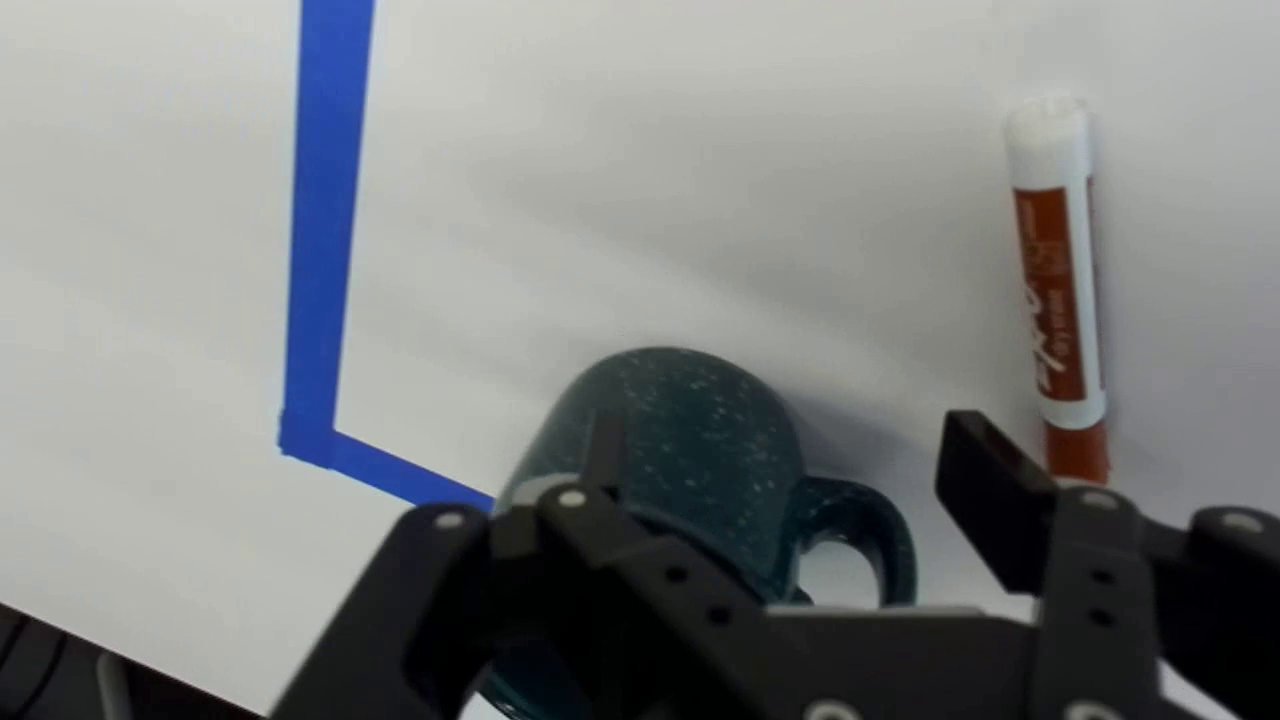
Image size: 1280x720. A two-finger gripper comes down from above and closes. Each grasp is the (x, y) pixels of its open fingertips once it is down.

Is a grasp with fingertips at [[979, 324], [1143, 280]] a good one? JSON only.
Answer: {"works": true}

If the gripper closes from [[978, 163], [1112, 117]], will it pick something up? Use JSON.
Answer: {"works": false, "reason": "off_balance"}

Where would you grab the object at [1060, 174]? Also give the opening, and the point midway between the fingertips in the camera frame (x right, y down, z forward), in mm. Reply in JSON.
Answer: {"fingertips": [[983, 318], [1137, 292]], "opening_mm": 39, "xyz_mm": [119, -16, 211]}

